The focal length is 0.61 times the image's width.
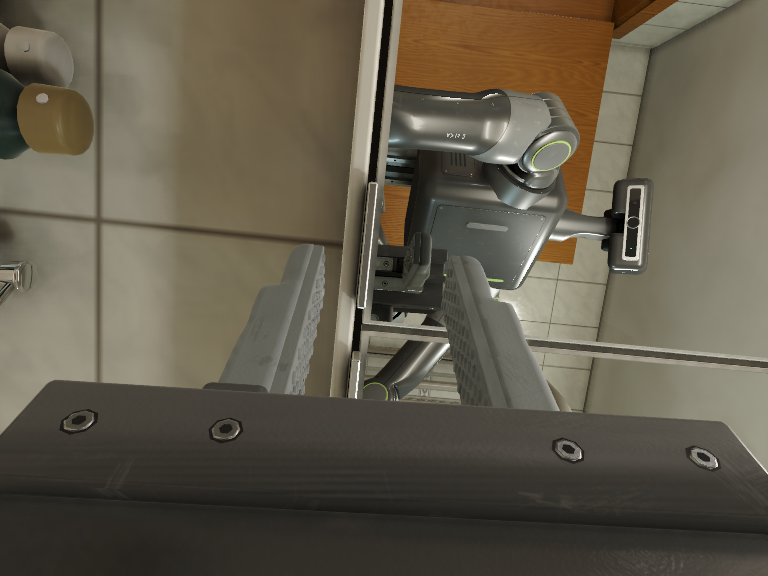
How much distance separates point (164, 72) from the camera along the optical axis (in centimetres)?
33.7

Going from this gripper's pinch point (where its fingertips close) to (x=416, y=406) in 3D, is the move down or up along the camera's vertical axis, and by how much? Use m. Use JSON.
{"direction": "down", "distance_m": 0.023}

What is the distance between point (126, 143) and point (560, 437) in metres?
0.367

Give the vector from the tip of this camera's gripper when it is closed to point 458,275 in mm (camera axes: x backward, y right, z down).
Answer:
(17, 23, 0)

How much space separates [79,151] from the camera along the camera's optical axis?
0.264m

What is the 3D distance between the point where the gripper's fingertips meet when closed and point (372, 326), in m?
0.079

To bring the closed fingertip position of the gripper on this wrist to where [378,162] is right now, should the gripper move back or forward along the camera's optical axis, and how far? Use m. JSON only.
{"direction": "forward", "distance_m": 0.054}

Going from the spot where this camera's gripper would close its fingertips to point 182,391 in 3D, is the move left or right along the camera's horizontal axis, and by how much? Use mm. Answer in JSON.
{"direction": "left", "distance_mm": 32}

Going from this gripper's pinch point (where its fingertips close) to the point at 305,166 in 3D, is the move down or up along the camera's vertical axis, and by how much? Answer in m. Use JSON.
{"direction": "up", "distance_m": 0.085}

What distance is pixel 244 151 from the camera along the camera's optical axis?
348 millimetres

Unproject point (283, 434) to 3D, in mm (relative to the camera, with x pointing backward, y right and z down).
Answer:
(-69, -15, 21)

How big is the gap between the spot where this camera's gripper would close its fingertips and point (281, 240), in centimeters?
21.3

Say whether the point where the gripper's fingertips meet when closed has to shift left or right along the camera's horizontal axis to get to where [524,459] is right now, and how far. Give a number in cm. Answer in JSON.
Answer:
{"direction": "right", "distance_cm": 2.0}

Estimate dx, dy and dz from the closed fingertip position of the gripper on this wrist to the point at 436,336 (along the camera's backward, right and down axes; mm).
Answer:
(-70, 25, 28)

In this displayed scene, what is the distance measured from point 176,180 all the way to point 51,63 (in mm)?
97

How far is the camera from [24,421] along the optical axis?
68 mm

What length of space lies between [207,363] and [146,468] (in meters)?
0.332

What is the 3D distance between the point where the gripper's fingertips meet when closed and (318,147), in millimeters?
214

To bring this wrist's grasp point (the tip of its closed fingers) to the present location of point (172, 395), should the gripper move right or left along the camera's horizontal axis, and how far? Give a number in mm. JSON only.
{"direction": "left", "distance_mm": 33}

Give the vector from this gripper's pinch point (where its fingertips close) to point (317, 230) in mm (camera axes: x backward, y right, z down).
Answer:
(-195, -50, -39)
